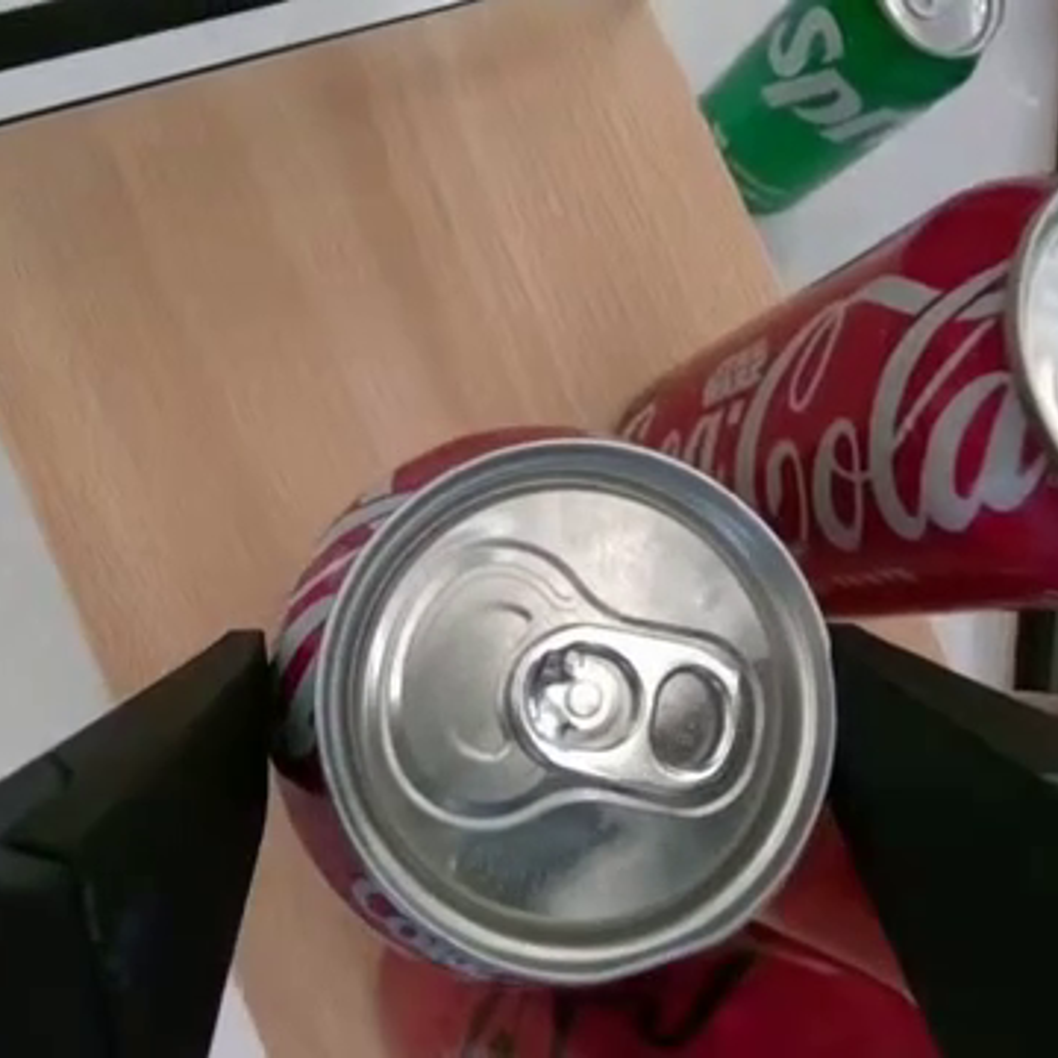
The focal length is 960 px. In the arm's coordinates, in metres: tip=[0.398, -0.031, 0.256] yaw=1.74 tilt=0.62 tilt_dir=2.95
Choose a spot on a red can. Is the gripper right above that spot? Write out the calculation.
Red can: at (559, 709)
Spot straight below the gripper: (538, 690)
Gap right in the picture ≈ 0.000 m
Gap up in the picture ≈ -0.002 m
Picture right, in the arm's axes = (cos(yaw), sin(yaw)) = (cos(1.74), sin(1.74)) = (-0.168, 0.986)
Picture up, in the arm's axes = (-sin(yaw), cos(yaw)) = (-0.986, -0.168)
Move = gap right × picture right + gap up × picture up = 0.000 × (-0.168, 0.986) + (-0.002) × (-0.986, -0.168) = (0.002, 0.000) m
New position = tip + move = (0.398, -0.031) + (0.002, 0.000) = (0.400, -0.031) m
Length of the move = √(0.002² + 0.000²) = 0.002 m
Lined up (within 0.02 m)? 0.002 < 0.02, so yes
